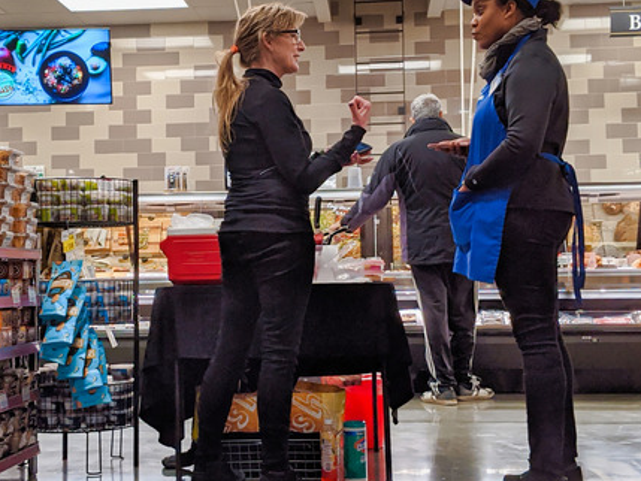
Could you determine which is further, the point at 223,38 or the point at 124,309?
the point at 223,38

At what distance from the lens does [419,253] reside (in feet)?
18.7

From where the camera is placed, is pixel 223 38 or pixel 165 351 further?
pixel 223 38

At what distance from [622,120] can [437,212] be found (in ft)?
14.0

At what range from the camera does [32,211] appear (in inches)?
159

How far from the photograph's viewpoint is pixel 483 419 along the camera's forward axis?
531 cm

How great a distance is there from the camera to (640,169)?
8.93 meters

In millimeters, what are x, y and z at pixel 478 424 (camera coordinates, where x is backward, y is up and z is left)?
(-5085, -1055, -902)

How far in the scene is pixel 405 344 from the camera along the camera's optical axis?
11.6 ft

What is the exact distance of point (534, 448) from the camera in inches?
125

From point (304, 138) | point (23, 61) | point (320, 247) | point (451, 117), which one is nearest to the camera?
point (304, 138)

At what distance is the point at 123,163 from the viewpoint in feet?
30.8

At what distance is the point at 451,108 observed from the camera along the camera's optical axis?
9.18 m

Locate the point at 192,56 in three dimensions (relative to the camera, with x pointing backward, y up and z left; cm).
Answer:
(-943, 199, 138)

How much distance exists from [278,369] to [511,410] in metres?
3.01

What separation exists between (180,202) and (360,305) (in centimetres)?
354

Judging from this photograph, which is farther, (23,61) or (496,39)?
(23,61)

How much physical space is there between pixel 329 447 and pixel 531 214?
4.14 ft

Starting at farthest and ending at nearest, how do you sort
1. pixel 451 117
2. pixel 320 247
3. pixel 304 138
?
pixel 451 117 > pixel 320 247 > pixel 304 138

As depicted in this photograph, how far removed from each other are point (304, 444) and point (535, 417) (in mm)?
1006

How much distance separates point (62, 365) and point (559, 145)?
7.60ft

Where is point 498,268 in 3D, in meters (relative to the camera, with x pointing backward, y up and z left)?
(-3.18, -0.10, -0.63)

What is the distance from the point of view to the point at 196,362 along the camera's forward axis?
3711 millimetres
